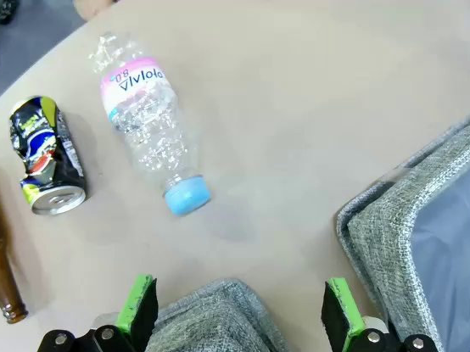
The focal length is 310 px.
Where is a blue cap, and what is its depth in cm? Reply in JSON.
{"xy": [190, 194], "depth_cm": 22.1}
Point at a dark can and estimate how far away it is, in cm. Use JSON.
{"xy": [53, 184], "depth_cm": 22.5}
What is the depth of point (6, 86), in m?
1.313
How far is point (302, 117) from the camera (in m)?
0.240
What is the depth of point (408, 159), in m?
0.225
